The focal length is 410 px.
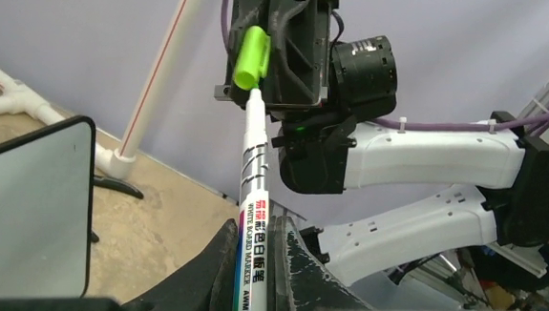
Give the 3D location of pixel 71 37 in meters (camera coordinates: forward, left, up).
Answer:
(0.714, 0.352, 0.204)

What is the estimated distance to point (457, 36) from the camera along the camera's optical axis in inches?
24.88

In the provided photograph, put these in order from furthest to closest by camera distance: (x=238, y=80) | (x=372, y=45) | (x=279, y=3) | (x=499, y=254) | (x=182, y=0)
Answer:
(x=499, y=254) > (x=182, y=0) > (x=372, y=45) > (x=279, y=3) > (x=238, y=80)

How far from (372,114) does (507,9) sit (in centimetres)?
38.7

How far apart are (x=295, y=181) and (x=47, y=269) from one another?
0.764 ft

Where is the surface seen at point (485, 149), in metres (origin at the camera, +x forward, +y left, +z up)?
(0.402, -0.210, 0.006)

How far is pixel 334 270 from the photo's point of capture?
0.480m

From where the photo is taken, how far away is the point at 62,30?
71.0cm

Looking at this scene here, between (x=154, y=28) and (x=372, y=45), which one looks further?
(x=154, y=28)

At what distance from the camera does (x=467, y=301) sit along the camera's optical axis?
90.1 cm

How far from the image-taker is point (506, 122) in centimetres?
42.7

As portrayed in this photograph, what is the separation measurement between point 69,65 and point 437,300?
0.850 meters

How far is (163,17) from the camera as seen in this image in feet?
2.231

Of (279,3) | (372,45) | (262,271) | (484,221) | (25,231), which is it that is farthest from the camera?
(484,221)

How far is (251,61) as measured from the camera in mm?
192

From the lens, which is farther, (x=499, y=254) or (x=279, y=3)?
(x=499, y=254)

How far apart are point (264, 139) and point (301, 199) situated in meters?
0.664

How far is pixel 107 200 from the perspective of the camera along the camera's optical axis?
1.951ft

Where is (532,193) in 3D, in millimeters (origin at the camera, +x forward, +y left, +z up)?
(410, -263, -38)

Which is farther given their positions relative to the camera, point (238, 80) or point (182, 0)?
point (182, 0)

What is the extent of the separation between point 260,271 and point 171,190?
608 millimetres

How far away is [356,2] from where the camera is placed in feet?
2.070

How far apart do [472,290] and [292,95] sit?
2.954 ft
